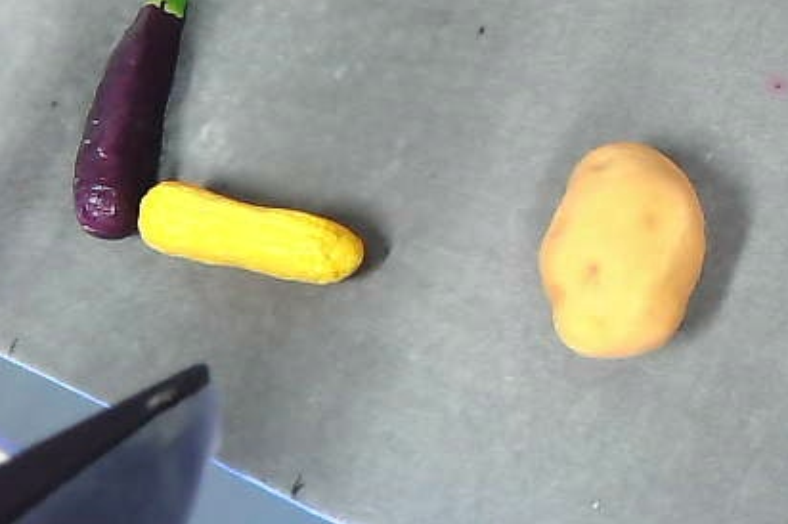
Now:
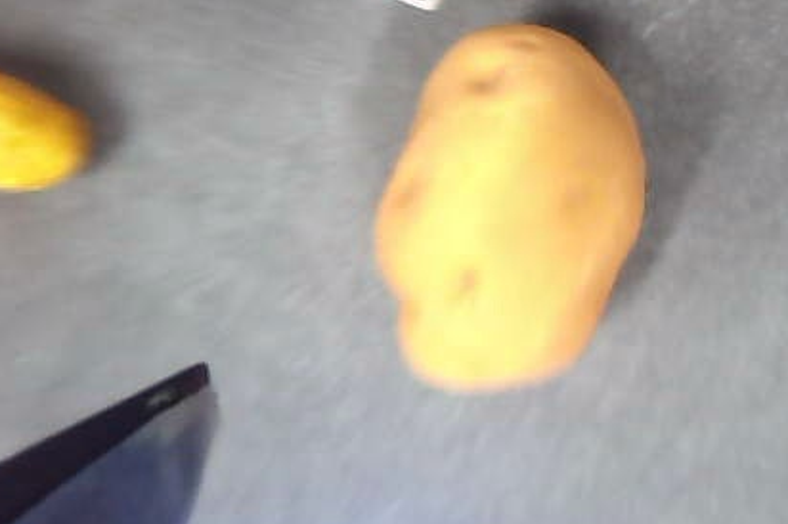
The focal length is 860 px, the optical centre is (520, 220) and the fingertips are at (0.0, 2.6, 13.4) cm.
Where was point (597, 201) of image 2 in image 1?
[667, 221]
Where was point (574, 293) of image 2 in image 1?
[657, 277]
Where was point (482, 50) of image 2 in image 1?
[600, 153]
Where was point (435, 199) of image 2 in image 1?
[573, 226]
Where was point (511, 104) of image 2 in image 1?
[615, 171]
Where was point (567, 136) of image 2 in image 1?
[647, 185]
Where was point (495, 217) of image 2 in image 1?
[606, 229]
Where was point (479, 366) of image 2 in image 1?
[602, 325]
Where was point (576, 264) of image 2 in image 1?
[656, 258]
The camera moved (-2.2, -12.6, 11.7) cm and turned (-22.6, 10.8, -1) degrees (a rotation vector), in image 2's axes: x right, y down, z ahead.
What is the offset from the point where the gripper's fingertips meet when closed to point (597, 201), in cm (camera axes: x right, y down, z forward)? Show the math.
In image 1: (667, 221)
Lens distortion: small
With the camera's turn undone = (667, 221) rotated by (22.6, -10.8, 1) degrees = (510, -134)
Disparity in y = -134 - 201 = -335 px
Pixels from centre = -134 - 220 = -354 px
Depth = (focal length × move down - pixels from centre × move ahead) / disparity = (860 × (-12.6) - (-354) × 11.7) / (-335) = (-10836 - (-4141.8)) / (-335) = -6694.2 / (-335) = 20.0 cm
Right of the camera = (x - centre x) × depth / focal length = (597 - 520) × 20.0 / 860 = 1.8 cm
Down from the camera = (y - centre y) × depth / focal length = (201 - 220) × 20.0 / 860 = -0.4 cm
From the fingertips = (right, down, depth) - fingertips = (1.8, -0.4, 20.0) - (0.0, 2.6, 13.4) = (1.8, -3.0, 6.6) cm
Between the fingers? no
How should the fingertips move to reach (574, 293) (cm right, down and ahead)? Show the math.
In image 1: (657, 277)
Lens distortion: small
With the camera's turn undone = (657, 277) rotated by (22.6, -10.8, 1) degrees = (497, -71)
Disparity in y = -71 - 293 = -364 px
Pixels from centre = -71 - 220 = -291 px
Depth = (focal length × move down - pixels from centre × move ahead) / disparity = (860 × (-12.6) - (-291) × 11.7) / (-364) = (-10836 - (-3404.7)) / (-364) = -7431.3 / (-364) = 20.4 cm
Right of the camera = (x - centre x) × depth / focal length = (574 - 520) × 20.4 / 860 = 1.3 cm
Down from the camera = (y - centre y) × depth / focal length = (293 - 220) × 20.4 / 860 = 1.7 cm
From the fingertips = (right, down, depth) - fingertips = (1.3, 1.7, 20.4) - (0.0, 2.6, 13.4) = (1.3, -0.9, 7.0) cm
Between the fingers? no
